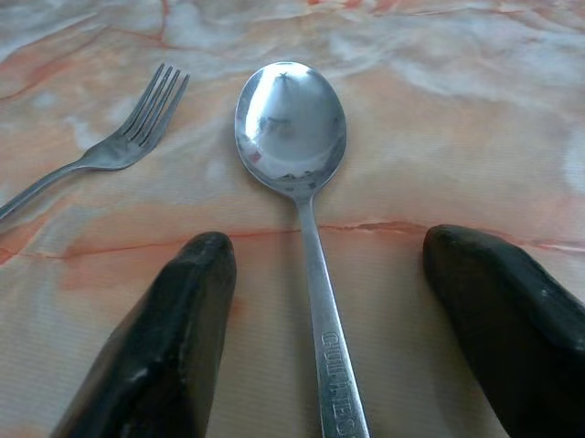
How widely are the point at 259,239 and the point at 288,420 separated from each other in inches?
2.03

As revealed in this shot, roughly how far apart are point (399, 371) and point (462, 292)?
0.080 feet

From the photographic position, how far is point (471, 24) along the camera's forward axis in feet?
0.588

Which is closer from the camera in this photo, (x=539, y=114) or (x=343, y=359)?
(x=343, y=359)

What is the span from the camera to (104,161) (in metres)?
0.147

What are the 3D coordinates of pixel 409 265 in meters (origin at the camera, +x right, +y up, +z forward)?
(0.034, -0.014, 0.104)

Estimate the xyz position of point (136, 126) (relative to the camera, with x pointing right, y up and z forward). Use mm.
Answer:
(-66, 39, 159)

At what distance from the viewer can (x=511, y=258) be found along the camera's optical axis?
2.76 inches

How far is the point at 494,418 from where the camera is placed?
7.8cm

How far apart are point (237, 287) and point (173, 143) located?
0.074 m

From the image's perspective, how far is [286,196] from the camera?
0.124m

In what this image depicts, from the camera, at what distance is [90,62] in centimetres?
20.1

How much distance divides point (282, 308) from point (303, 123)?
0.067 metres

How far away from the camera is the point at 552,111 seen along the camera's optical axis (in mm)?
136

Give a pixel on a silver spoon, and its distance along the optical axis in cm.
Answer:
(302, 174), 12.5 cm

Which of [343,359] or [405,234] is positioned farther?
[405,234]

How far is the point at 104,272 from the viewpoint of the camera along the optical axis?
11.6 cm

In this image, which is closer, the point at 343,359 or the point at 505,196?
the point at 343,359
